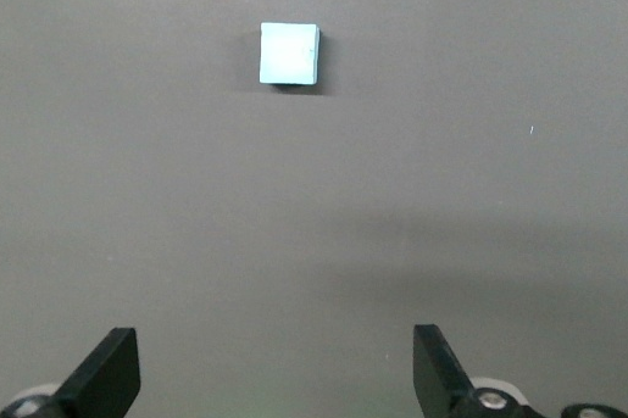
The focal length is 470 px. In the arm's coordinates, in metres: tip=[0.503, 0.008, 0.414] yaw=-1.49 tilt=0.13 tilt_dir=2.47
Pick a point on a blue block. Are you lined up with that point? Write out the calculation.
Blue block: at (288, 44)
Going straight down, the gripper lands at: (329, 166)
Gap right in the image ~ -0.038 m
Gap up in the image ~ 0.139 m
Image right, in the arm's axes = (cos(yaw), sin(yaw)) = (cos(-1.49), sin(-1.49)) = (0.081, -0.997)
Image up, in the arm's axes = (-sin(yaw), cos(yaw)) = (0.997, 0.081)
Move = gap right * image right + gap up * image up = -0.038 * (0.081, -0.997) + 0.139 * (0.997, 0.081) = (0.136, 0.049) m
New position = tip + move = (0.503, 0.008) + (0.136, 0.049) = (0.639, 0.057) m
Distance to move = sqrt(0.136**2 + 0.049**2) = 0.145 m
Lined up (within 0.02 m)? 0.145 >= 0.02, so no
